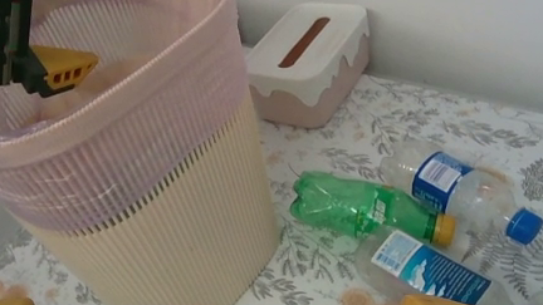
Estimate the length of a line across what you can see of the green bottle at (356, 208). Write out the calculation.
Real size ≈ 15.3 cm
Opposite edges: (298, 197), (454, 227)
Size in the image = √((454 − 298)² + (227 − 197)²) = 159 px
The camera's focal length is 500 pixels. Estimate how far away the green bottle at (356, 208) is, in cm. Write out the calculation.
Distance = focal length × real size / size in the image = 500 × 15.3 / 159 = 48.1 cm
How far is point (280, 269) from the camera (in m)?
0.531
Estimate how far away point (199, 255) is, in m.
0.441
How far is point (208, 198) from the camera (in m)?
0.417
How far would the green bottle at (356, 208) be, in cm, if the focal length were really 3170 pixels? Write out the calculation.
Distance = focal length × real size / size in the image = 3170 × 15.3 / 159 = 305.0 cm
